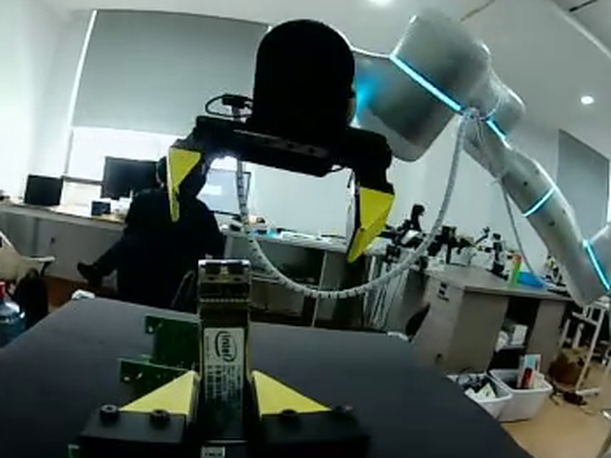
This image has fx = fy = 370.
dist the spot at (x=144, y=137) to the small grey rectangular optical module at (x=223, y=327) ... 3.12 m.
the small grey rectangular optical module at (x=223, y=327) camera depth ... 0.10 m.
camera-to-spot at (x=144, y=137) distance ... 2.82 m.
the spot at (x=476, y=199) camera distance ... 3.26 m.
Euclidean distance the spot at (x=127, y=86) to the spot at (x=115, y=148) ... 0.56 m.
